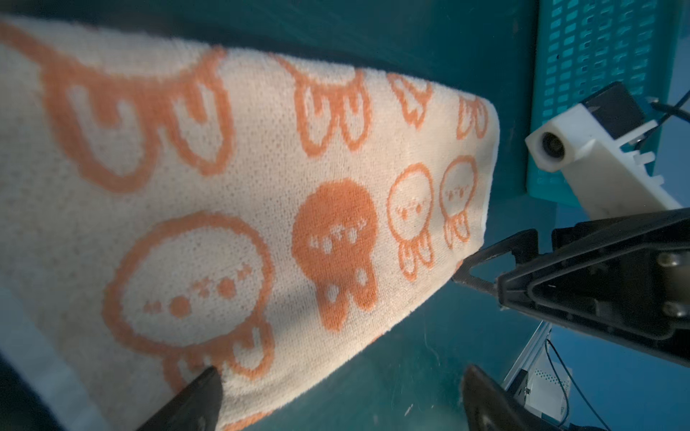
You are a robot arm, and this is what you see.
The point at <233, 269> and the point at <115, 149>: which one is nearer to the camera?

the point at <115, 149>

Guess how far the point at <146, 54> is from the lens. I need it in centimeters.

approximately 7.1 cm

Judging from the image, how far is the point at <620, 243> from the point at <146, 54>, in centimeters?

approximately 20.6 cm

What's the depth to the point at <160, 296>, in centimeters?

approximately 7.9 cm

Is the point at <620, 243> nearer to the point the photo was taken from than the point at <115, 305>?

no

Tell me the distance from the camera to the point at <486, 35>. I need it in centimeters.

approximately 20.2 cm

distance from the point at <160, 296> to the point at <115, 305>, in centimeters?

approximately 1.1 cm

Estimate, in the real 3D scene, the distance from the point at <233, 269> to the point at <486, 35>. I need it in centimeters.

approximately 25.5 cm

